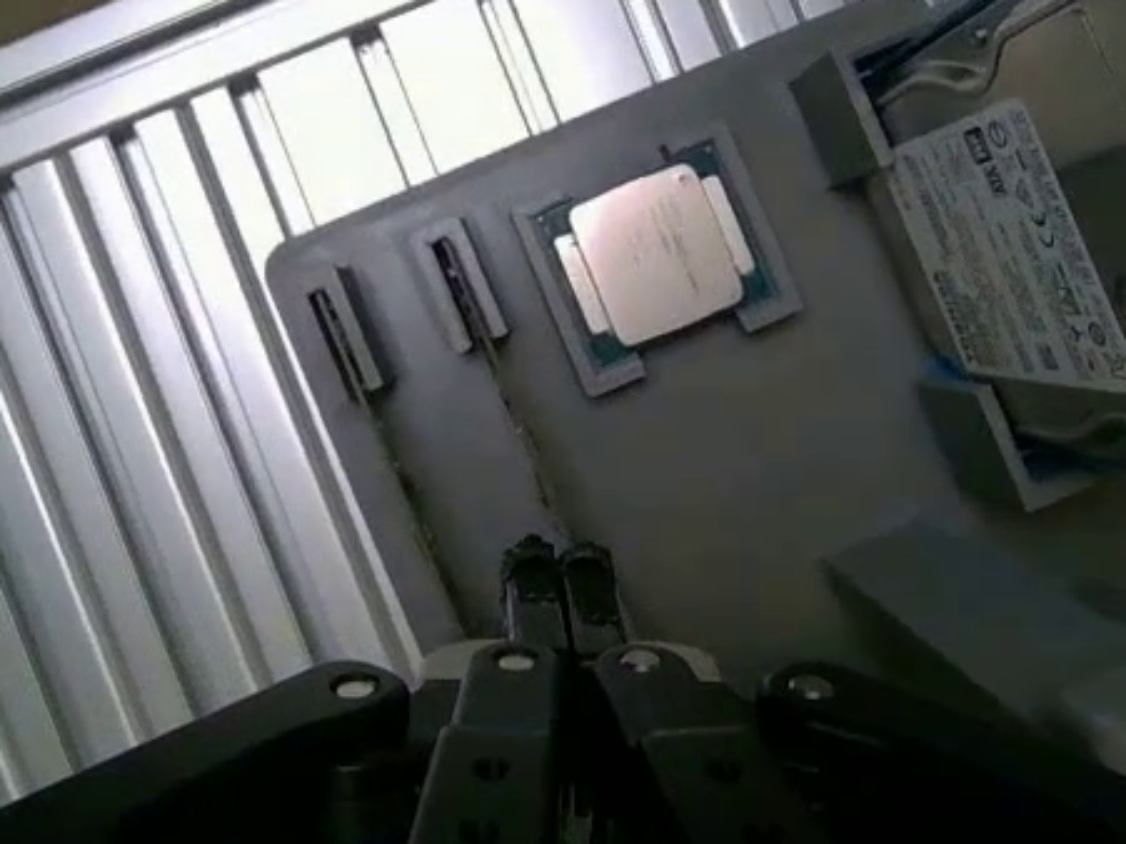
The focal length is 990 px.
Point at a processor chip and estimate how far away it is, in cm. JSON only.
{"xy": [660, 255], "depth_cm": 26.9}
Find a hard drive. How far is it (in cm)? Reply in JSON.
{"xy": [1079, 250], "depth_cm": 18.5}
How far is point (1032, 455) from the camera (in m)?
0.245
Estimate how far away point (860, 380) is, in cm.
28.0
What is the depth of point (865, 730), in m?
0.095
